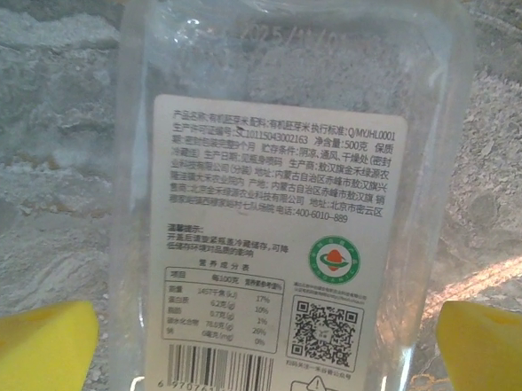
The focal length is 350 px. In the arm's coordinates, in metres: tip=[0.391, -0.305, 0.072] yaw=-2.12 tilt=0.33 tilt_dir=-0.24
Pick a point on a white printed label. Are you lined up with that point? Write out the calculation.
White printed label: at (272, 196)
Where the gripper would land: (278, 259)
Offset right in the image: about -0.002 m
Offset up in the image: about 0.027 m
Image right, in the arm's axes = (cos(yaw), sin(yaw)) = (cos(-2.12), sin(-2.12)) = (-0.522, -0.853)
Image up, in the arm's axes = (-sin(yaw), cos(yaw)) = (0.853, -0.522)
Move = offset right * image right + offset up * image up = -0.002 * (-0.522, -0.853) + 0.027 * (0.853, -0.522) = (0.024, -0.012) m
New position = tip + move = (0.391, -0.305) + (0.024, -0.012) = (0.415, -0.317) m
Distance to move = sqrt(0.024^2 + (-0.012)^2) = 0.027 m
Lined up (within 0.02 m)? 0.027 >= 0.02, so no
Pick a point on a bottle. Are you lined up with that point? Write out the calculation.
Bottle: at (366, 94)
Where the gripper would land: (278, 259)
Offset right in the image: about 0.033 m
Offset up in the image: about 0.066 m
Image right, in the arm's axes = (cos(yaw), sin(yaw)) = (cos(-2.12), sin(-2.12)) = (-0.522, -0.853)
Image up, in the arm's axes = (-sin(yaw), cos(yaw)) = (0.853, -0.522)
Move = offset right * image right + offset up * image up = 0.033 * (-0.522, -0.853) + 0.066 * (0.853, -0.522) = (0.039, -0.063) m
New position = tip + move = (0.391, -0.305) + (0.039, -0.063) = (0.430, -0.368) m
Distance to move = sqrt(0.039^2 + (-0.063)^2) = 0.074 m
Lined up (within 0.02 m)? 0.074 >= 0.02, so no
